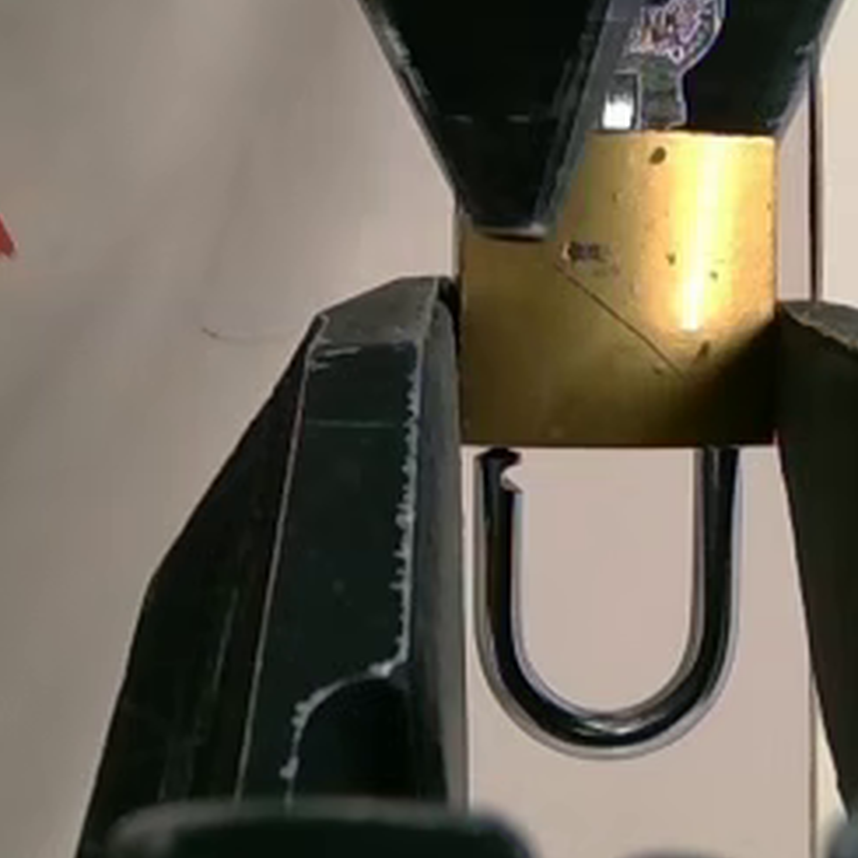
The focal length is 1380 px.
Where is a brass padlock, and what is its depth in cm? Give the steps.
Location: (621, 334)
Endpoints: (460, 288), (772, 288)
Span in the image = 772 - 460 = 312 px
True span ≈ 2.4 cm
Distance = focal length * true span / span in the image = 1380 * 2.4 / 312 = 10.6 cm
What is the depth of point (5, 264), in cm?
15.9
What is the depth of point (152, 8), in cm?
18.1
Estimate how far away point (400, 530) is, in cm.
6.9
